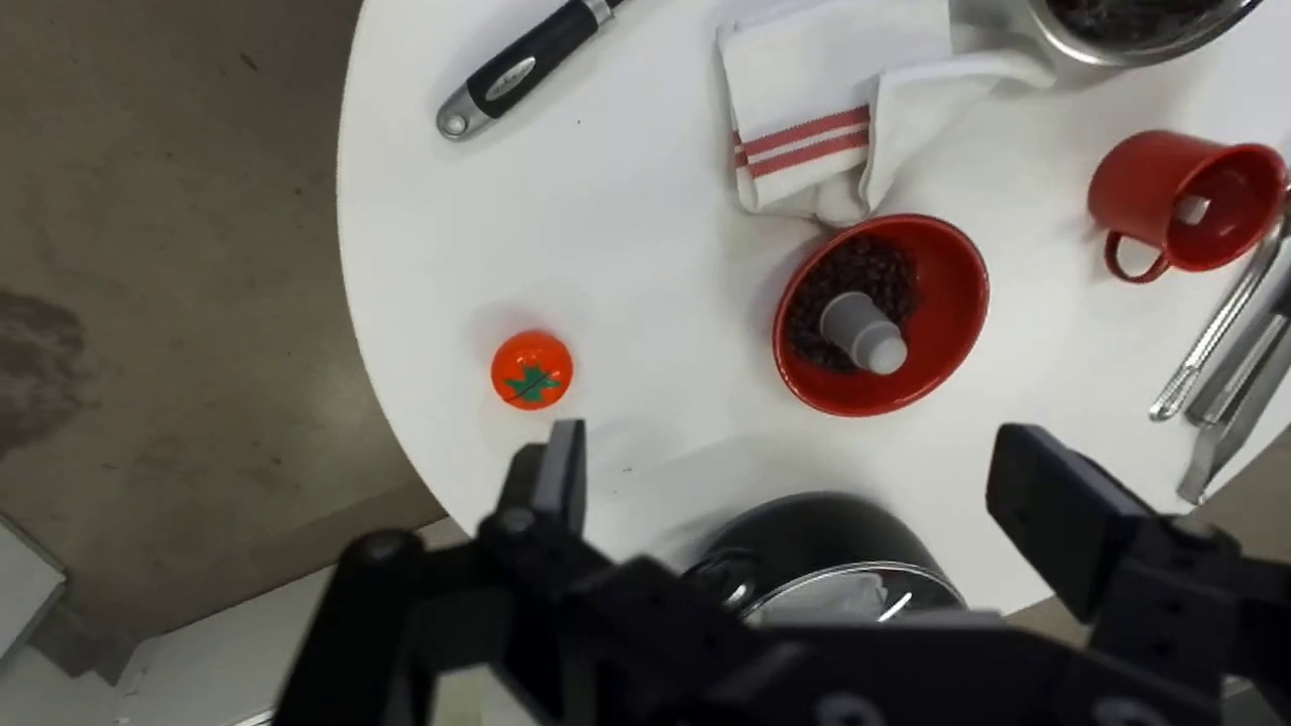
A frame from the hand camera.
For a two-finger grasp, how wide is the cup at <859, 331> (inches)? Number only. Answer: 1.6
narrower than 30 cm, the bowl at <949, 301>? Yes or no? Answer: Yes
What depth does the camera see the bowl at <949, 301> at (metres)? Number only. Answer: 0.573
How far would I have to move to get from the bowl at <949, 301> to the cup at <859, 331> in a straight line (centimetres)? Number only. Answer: 9.0
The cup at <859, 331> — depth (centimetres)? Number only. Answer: 53.9
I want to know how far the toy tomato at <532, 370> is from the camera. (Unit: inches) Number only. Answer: 20.9
